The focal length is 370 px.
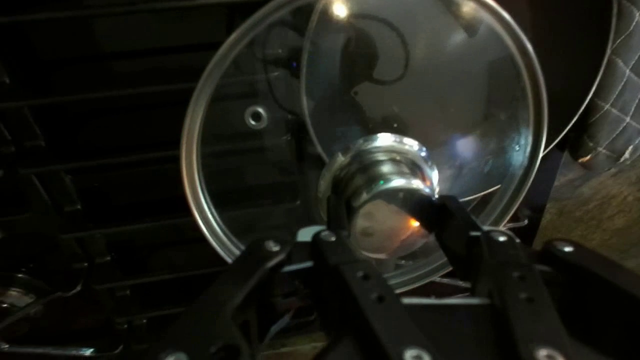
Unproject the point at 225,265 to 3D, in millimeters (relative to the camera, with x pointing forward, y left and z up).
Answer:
(352, 93, -81)

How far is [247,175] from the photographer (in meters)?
0.20

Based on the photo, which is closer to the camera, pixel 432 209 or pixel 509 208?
pixel 432 209

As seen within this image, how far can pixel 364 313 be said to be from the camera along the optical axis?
8.1 cm

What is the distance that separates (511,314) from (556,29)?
9.50 inches

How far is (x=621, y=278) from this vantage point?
0.335 feet

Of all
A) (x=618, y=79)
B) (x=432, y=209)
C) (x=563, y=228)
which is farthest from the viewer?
(x=563, y=228)

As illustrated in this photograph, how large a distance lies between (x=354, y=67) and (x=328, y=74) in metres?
0.01

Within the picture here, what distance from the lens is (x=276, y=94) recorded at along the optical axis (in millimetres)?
183

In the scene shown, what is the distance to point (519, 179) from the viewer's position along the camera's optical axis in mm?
214

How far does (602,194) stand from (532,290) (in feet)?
1.57

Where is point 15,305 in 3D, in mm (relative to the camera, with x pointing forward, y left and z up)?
(368, 307, -125)

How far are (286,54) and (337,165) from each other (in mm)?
57

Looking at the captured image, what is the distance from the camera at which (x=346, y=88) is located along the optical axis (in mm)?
188

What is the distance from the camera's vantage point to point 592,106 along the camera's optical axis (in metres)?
0.34

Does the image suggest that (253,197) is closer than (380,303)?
No

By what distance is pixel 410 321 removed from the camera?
0.08 m

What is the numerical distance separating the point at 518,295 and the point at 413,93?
5.07 inches

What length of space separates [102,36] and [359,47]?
0.20 metres

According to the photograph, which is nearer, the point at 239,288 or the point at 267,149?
the point at 239,288

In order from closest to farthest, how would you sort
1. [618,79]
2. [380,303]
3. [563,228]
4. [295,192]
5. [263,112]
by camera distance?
[380,303], [263,112], [295,192], [618,79], [563,228]

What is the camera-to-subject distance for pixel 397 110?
0.20m

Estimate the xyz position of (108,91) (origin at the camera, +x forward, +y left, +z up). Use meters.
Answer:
(0.246, 0.144, 0.060)
